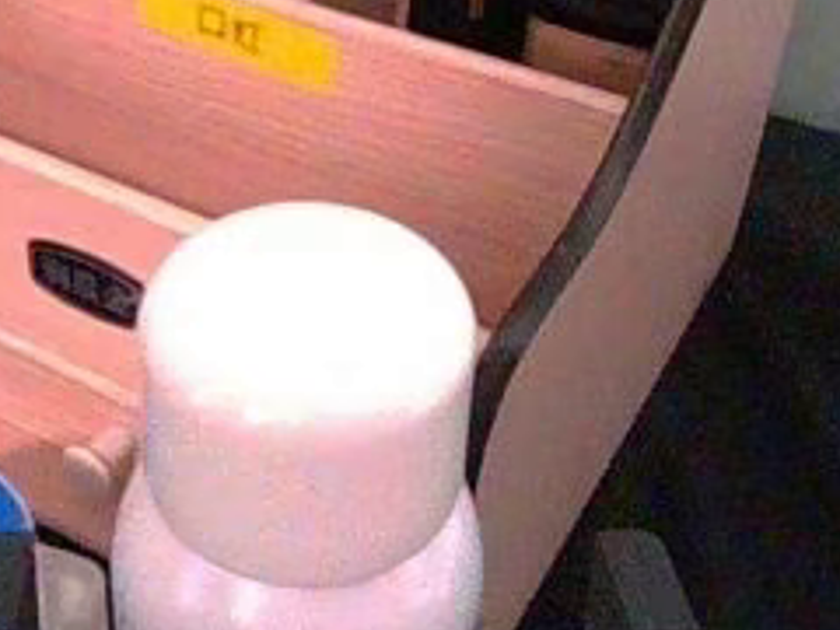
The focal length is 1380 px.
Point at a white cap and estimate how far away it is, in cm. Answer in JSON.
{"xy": [309, 330], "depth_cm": 13.7}
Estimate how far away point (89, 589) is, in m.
0.248
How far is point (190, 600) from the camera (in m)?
0.148
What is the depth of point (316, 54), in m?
0.281
